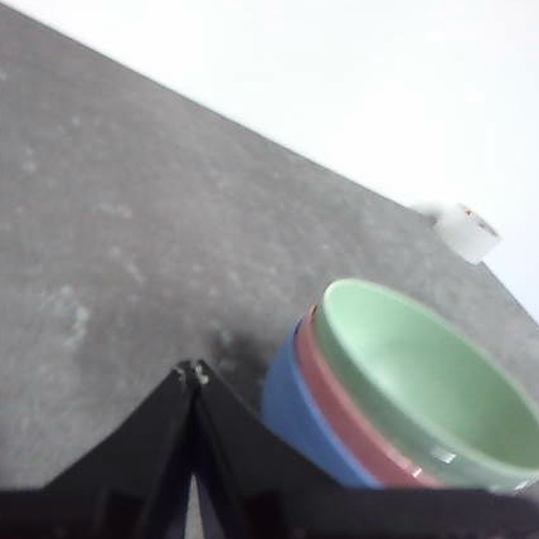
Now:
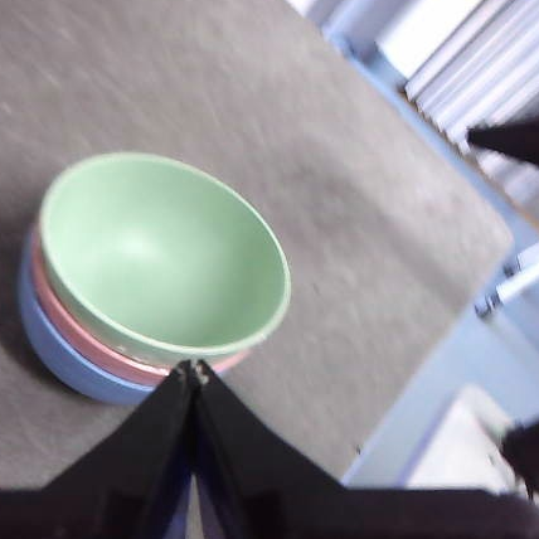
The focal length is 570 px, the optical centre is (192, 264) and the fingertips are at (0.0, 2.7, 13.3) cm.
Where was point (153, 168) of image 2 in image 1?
[406, 309]
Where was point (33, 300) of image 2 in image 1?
[292, 365]
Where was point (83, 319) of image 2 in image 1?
[347, 381]
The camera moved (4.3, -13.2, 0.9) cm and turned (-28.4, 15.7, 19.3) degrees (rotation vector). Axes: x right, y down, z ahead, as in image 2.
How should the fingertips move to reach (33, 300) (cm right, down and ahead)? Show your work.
Same point in image 1: (292, 365)
Lens distortion: small
With the camera's turn undone = (292, 365) rotated by (28.4, -15.7, -19.3) degrees = (114, 66)
Parallax in y = 66 - 300 = -234 px
Pixels from centre = 66 - 264 = -198 px
Depth = (focal length · move down - pixels from centre · move ahead) / parallax = (570 · (-13.2) - (-198) · 0.9) / (-234) = (-7524 - (-178.2)) / (-234) = -7345.8 / (-234) = 31.4 cm
Right of the camera = (x - centre x) · depth / focal length = (33 - 192) · 31.4 / 570 = -8.8 cm
Down from the camera = (y - centre y) · depth / focal length = (300 - 264) · 31.4 / 570 = 2.0 cm
From the fingertips = (right, down, depth) - fingertips = (-8.8, 2.0, 31.4) - (0.0, 2.7, 13.3) = (-8.8, -0.7, 18.1) cm
Between the fingers? no
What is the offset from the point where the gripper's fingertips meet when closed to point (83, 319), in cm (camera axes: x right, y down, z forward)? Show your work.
Same point in image 1: (347, 381)
Lens distortion: small
With the camera's turn undone = (347, 381) rotated by (28.4, -15.7, -19.3) degrees = (171, 64)
Parallax in y = 64 - 319 = -255 px
Pixels from centre = 64 - 264 = -200 px
Depth = (focal length · move down - pixels from centre · move ahead) / parallax = (570 · (-13.2) - (-200) · 0.9) / (-255) = (-7524 - (-180)) / (-255) = -7344 / (-255) = 28.8 cm
Right of the camera = (x - centre x) · depth / focal length = (83 - 192) · 28.8 / 570 = -5.5 cm
Down from the camera = (y - centre y) · depth / focal length = (319 - 264) · 28.8 / 570 = 2.8 cm
From the fingertips = (right, down, depth) - fingertips = (-5.5, 2.8, 28.8) - (0.0, 2.7, 13.3) = (-5.5, 0.1, 15.5) cm
Between the fingers? no
